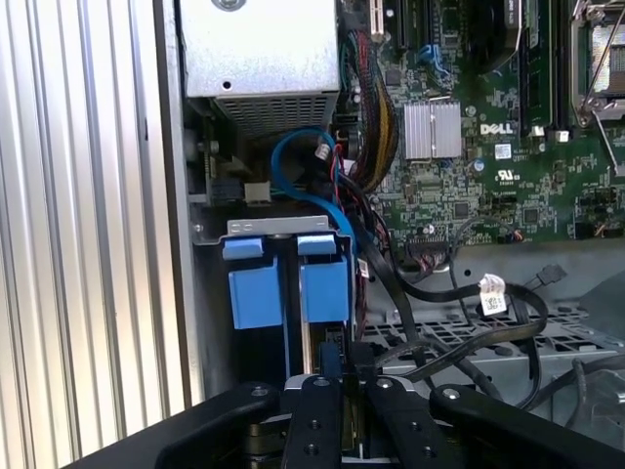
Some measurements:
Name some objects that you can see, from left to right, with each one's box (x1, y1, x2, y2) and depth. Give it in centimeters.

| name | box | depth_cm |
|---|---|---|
| corrugated metal panel | [0, 0, 184, 469] | 32.5 |
| silver heatsink | [181, 0, 340, 138] | 15.5 |
| black cable | [339, 173, 375, 233] | 22.6 |
| multicolored wire bundle | [345, 30, 399, 192] | 22.1 |
| black cable | [349, 216, 436, 389] | 20.7 |
| green motherboard | [372, 0, 625, 247] | 30.9 |
| silver heatsink | [403, 101, 462, 160] | 29.5 |
| black cable | [511, 297, 542, 409] | 23.7 |
| black cable | [527, 354, 625, 411] | 20.5 |
| black cable | [564, 359, 587, 429] | 19.5 |

